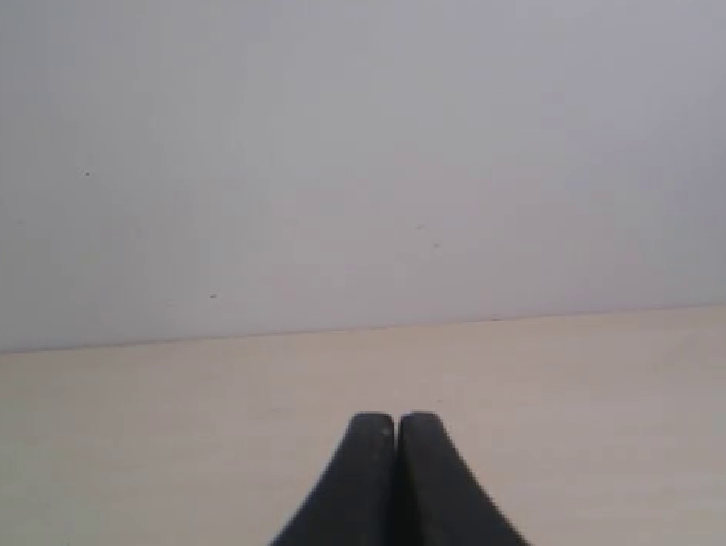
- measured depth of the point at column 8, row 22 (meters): 0.582
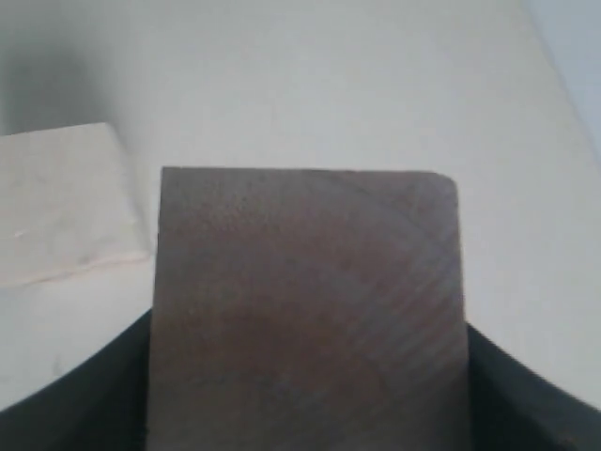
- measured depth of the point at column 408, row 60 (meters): 0.408
